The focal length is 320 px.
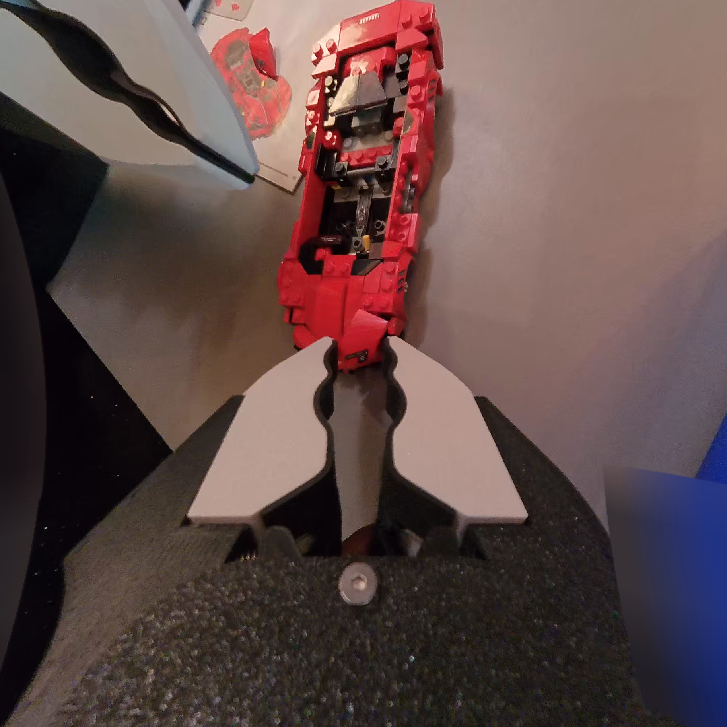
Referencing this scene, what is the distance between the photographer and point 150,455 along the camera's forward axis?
0.774ft

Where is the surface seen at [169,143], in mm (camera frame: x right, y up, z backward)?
(-71, 81, -117)

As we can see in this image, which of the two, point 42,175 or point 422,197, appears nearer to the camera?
point 422,197

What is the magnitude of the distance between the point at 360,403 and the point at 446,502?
10.5 centimetres

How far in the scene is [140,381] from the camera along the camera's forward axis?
24.7 centimetres

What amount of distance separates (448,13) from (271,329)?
0.198m

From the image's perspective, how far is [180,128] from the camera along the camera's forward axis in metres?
0.114

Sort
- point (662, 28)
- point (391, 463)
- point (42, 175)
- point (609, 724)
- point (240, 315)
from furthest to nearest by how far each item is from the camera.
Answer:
1. point (42, 175)
2. point (240, 315)
3. point (662, 28)
4. point (391, 463)
5. point (609, 724)

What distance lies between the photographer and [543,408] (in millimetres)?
134

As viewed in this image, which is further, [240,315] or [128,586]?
[240,315]

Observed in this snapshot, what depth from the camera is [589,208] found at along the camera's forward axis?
0.135m

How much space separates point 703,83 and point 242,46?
279 millimetres

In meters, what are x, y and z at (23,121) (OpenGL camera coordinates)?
(-0.124, 0.088, -0.117)

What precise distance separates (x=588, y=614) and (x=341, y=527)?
0.132 m

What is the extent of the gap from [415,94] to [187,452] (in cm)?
16.9

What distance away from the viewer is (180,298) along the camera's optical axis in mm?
239

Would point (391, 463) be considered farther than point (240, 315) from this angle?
No

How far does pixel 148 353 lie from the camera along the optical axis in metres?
0.247

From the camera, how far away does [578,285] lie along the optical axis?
0.134 meters

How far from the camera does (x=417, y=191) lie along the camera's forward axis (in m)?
0.156

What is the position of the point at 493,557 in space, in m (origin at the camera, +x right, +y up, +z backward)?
(0.023, -0.035, -0.057)

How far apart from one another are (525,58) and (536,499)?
19.8cm

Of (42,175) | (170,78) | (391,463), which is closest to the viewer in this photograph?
(391,463)
